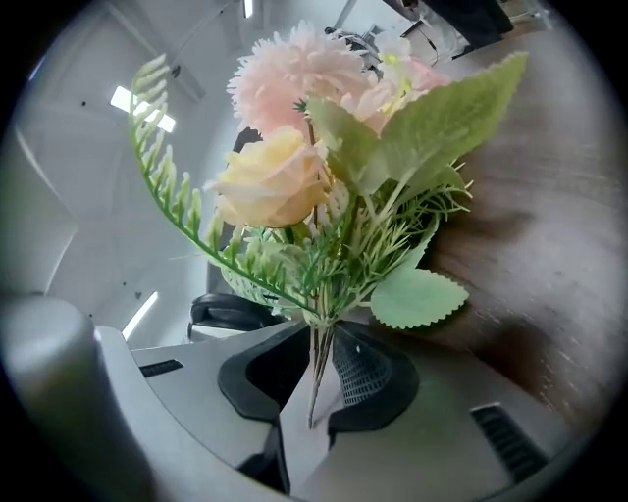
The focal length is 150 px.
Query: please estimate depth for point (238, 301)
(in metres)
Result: about 0.262 m
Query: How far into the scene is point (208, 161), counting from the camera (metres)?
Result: about 2.488 m
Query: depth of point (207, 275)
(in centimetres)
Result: about 332.7 cm
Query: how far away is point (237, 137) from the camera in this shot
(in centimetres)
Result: about 252.4 cm
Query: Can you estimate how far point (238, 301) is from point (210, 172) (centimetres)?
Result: about 372.2 cm
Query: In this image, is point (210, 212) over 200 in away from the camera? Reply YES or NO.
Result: NO
